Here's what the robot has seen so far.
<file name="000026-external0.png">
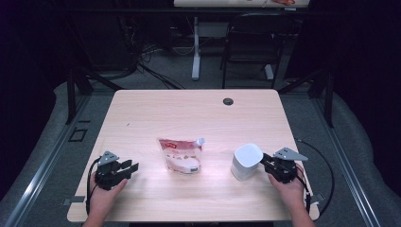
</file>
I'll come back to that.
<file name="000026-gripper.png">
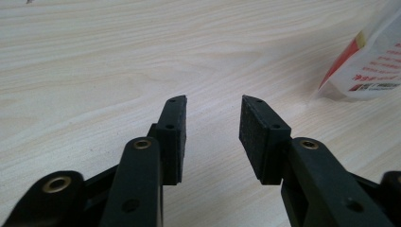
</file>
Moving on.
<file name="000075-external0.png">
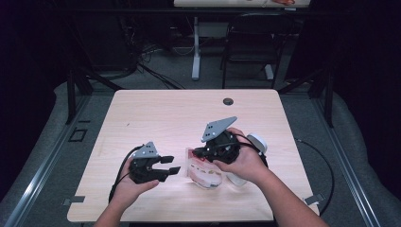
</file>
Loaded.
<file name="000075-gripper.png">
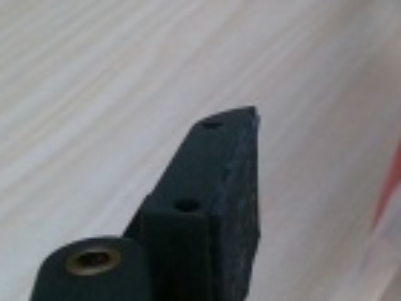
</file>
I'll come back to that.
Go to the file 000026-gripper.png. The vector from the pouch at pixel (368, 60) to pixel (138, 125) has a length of 16.7 cm.
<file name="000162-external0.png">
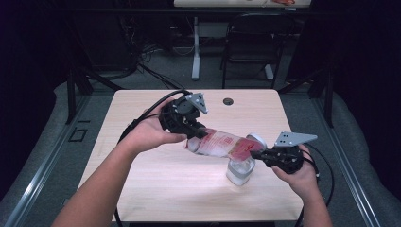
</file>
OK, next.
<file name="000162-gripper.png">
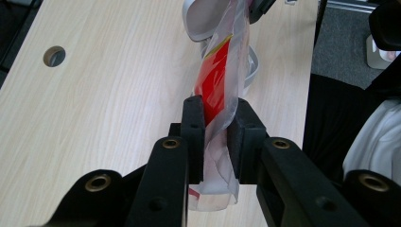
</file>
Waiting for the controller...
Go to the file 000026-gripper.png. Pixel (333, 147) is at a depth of 16.2 cm.
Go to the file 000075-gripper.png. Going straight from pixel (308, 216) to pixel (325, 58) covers 8.4 cm.
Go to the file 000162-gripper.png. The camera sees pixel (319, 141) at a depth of 42.3 cm.
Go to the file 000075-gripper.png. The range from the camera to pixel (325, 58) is 28.1 cm.
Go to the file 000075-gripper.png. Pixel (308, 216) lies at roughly 23.3 cm from the camera.
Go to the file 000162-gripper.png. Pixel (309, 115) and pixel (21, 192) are 57.3 cm apart.
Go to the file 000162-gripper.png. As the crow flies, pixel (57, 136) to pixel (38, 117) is 5.9 cm.
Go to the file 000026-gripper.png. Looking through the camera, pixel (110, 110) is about 15.0 cm away.
